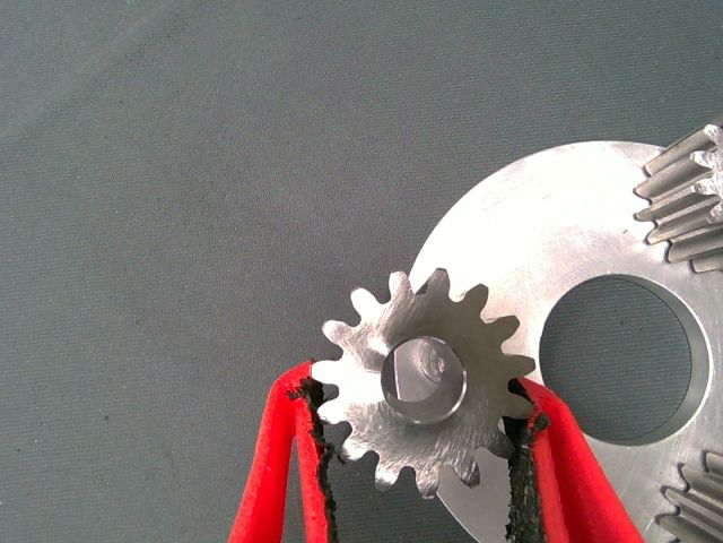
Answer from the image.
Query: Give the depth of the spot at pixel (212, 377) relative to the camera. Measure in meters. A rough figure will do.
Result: approx. 0.14 m
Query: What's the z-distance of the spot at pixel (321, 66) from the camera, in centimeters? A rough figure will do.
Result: approx. 15 cm
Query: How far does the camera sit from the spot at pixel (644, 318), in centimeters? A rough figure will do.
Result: approx. 14 cm
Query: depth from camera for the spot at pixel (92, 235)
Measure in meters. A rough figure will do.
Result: approx. 0.14 m
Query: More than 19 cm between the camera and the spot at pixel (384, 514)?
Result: no
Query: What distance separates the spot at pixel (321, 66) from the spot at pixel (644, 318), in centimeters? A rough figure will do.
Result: approx. 13 cm
